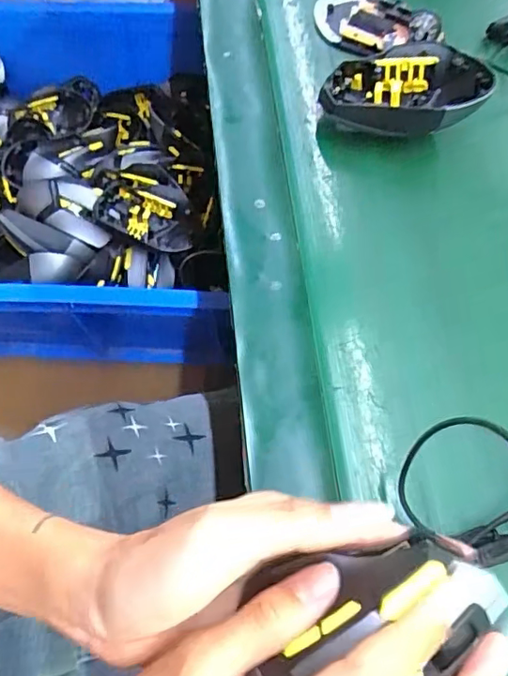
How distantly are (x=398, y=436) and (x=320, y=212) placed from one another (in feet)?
0.551

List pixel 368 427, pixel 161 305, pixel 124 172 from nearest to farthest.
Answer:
pixel 368 427
pixel 161 305
pixel 124 172

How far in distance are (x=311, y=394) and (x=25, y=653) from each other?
225mm

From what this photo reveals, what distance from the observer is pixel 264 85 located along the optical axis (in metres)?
0.446

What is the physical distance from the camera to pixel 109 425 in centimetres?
44.8

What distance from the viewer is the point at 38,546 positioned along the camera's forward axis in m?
0.231

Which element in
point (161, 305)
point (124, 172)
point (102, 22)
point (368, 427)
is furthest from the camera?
point (102, 22)

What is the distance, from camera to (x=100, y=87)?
818 millimetres

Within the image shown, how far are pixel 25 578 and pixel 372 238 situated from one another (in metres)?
0.301

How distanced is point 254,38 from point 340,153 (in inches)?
5.75

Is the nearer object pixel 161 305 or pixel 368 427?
pixel 368 427

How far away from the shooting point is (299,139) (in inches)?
16.70

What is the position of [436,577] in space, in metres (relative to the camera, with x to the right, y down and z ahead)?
(0.064, 0.084, 0.191)

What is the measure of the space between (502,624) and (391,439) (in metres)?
0.138

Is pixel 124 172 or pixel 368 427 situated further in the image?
pixel 124 172

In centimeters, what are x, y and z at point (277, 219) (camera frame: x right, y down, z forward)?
(1.7, -8.5, 39.0)

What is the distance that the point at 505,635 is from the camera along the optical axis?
0.203 meters

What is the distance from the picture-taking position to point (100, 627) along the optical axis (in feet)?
0.715

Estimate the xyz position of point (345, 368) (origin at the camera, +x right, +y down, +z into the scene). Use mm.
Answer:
(58, 20, 349)

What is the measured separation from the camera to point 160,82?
800 millimetres

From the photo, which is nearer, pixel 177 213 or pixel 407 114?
pixel 407 114

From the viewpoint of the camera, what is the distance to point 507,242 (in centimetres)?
39.4

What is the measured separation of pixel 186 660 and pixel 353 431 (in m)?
0.166
